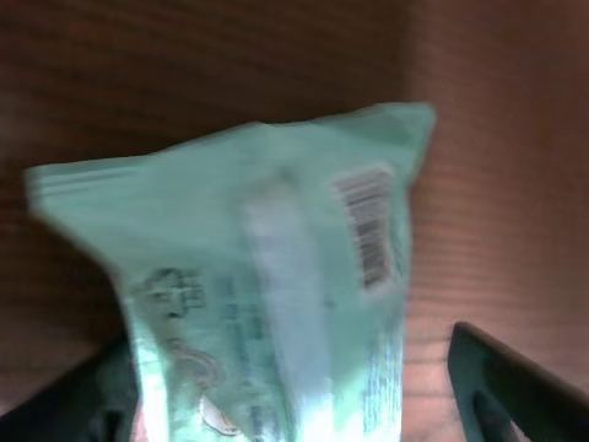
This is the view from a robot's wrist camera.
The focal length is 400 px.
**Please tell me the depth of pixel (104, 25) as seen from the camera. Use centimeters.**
Roughly 7.7cm.

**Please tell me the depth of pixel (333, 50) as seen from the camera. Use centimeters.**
Roughly 10.0cm.

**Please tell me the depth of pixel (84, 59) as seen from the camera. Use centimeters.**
Roughly 7.7cm.

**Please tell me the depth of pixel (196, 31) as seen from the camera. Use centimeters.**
Roughly 8.5cm.

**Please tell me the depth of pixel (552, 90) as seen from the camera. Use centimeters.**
Roughly 14.0cm.

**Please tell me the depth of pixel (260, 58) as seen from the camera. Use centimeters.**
Roughly 9.2cm.

